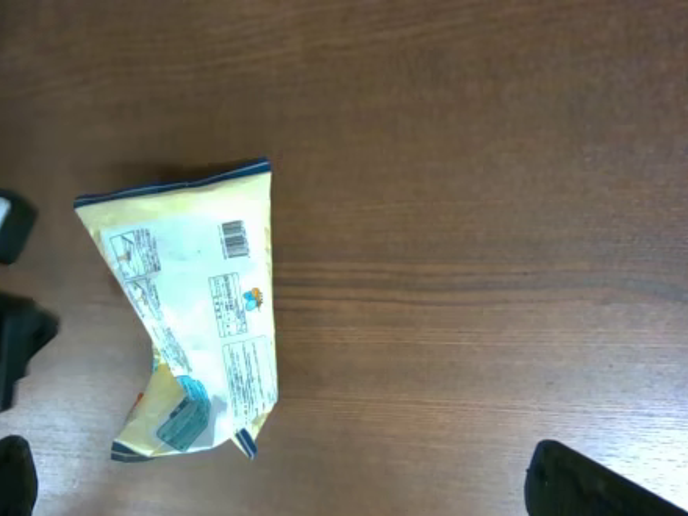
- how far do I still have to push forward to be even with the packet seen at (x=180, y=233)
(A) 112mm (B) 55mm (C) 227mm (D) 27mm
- C
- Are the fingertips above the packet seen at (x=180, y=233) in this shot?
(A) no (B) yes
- A
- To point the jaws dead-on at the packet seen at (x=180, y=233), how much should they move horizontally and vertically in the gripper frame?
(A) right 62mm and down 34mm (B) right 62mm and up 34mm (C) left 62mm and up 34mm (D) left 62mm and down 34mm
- D
